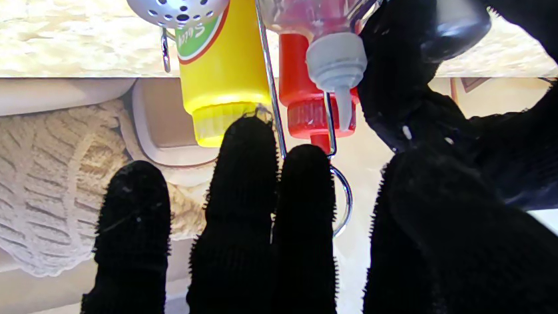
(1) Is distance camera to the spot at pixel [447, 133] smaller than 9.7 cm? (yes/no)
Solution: no
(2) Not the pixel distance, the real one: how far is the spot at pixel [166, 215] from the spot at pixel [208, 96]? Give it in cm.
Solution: 8.8 cm
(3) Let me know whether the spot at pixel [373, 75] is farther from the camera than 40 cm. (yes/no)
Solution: no
